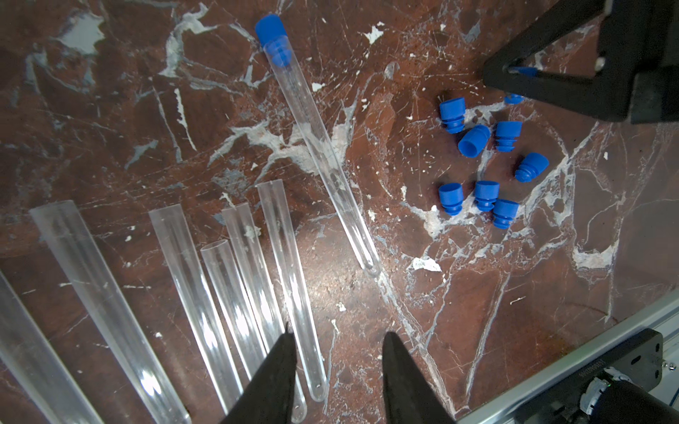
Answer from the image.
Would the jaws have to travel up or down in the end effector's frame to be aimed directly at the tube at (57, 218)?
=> Move up.
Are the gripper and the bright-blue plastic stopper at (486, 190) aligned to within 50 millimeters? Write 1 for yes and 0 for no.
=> 0
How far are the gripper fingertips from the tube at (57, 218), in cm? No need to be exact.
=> Estimated at 16 centimeters.
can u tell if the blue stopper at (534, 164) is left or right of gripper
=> Looks like right.
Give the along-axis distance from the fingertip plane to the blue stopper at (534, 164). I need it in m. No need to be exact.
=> About 0.12 meters, forward only.
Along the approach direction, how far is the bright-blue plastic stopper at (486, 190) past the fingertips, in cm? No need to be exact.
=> That'd be 10 centimeters.
